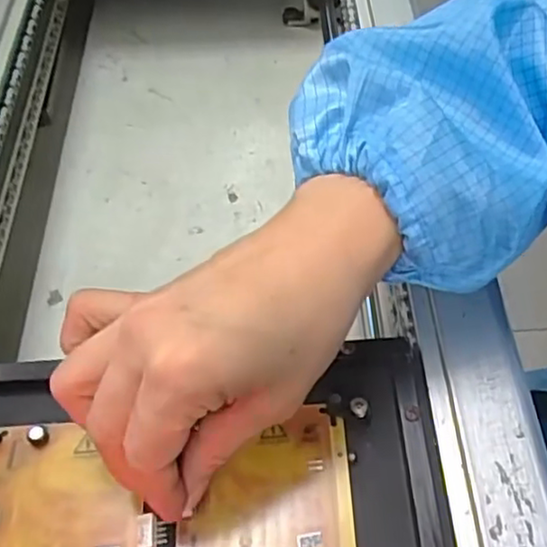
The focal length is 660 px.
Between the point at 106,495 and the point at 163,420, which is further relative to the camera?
the point at 106,495

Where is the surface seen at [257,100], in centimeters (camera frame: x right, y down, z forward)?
(-1.3, -15.5, 59.4)

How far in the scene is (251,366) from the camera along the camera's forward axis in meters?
0.23

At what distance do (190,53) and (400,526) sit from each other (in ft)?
1.57

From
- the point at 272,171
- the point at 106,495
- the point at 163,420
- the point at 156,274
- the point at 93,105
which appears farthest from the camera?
the point at 93,105

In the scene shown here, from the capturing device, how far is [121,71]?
24.38 inches

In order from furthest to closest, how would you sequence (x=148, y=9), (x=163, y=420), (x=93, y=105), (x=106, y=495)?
(x=148, y=9), (x=93, y=105), (x=106, y=495), (x=163, y=420)

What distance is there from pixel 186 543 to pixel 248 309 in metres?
0.11

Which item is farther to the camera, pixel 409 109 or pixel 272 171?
pixel 272 171

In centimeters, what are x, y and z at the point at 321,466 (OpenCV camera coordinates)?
(2.2, 8.5, 29.7)

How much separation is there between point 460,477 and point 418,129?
15.1 centimetres

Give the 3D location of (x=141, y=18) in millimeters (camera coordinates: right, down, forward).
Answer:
(-127, -249, 654)

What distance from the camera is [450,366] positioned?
0.32m

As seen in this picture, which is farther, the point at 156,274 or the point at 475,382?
the point at 156,274

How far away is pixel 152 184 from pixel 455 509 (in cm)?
36.0

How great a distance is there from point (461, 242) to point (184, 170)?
1.109 ft

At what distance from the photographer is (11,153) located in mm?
445

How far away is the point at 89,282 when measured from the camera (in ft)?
1.60

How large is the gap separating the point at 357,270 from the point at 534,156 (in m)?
0.09

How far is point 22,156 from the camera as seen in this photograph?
0.46 m

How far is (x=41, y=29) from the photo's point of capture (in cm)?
51.0

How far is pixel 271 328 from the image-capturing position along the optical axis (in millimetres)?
234

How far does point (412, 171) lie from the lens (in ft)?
0.81
